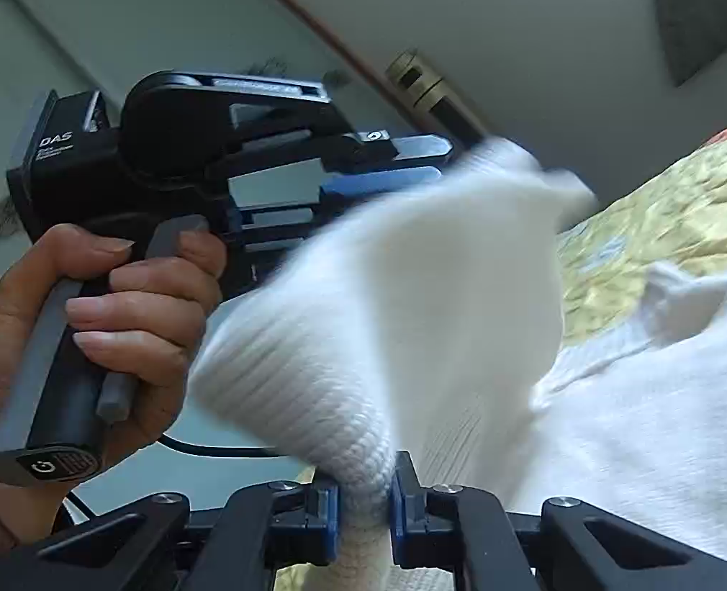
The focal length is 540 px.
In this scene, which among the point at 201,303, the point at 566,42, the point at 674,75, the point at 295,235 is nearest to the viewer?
the point at 201,303

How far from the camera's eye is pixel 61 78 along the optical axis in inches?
45.65

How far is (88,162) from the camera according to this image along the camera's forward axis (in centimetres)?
19.3

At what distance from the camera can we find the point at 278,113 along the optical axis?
0.685ft

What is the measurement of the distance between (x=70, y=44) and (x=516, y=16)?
3.977 feet

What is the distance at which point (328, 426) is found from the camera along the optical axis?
118 mm

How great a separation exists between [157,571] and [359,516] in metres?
0.056

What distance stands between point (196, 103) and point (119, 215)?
59 mm

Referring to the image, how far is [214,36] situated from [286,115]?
1.479 metres

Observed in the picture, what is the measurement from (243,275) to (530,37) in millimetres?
1368

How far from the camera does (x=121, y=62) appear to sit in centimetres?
124.0

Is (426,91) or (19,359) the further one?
(426,91)

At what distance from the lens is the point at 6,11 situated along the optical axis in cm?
113.7

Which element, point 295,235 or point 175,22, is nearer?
point 295,235

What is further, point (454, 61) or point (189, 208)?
point (454, 61)

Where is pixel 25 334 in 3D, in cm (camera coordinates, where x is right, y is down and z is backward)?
(-13.1, 1.3, -17.8)

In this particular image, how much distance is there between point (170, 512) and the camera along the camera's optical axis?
8.1 cm

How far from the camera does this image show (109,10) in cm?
129.4

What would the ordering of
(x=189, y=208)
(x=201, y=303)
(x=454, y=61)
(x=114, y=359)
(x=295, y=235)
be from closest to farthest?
(x=114, y=359)
(x=201, y=303)
(x=189, y=208)
(x=295, y=235)
(x=454, y=61)

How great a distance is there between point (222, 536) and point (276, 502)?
1.9 cm

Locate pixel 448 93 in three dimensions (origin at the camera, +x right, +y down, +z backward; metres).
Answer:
(0.227, -0.542, -1.357)

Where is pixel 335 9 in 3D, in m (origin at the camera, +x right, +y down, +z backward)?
(-0.090, -0.956, -1.610)

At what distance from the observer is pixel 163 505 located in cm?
8.4
